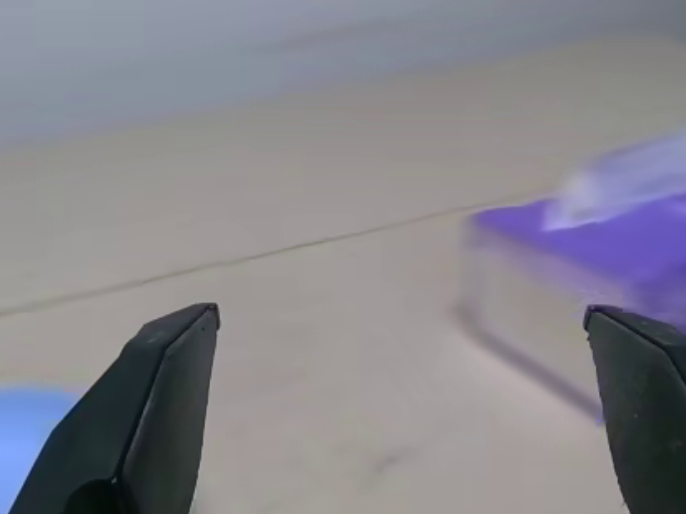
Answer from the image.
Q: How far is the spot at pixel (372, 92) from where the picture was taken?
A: ~0.973 m
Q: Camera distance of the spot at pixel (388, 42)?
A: ~1.160 m
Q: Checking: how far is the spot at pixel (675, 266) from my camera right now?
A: ~0.232 m
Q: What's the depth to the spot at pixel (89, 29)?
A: ~1.047 m
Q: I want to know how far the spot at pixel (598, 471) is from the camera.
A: ~0.229 m
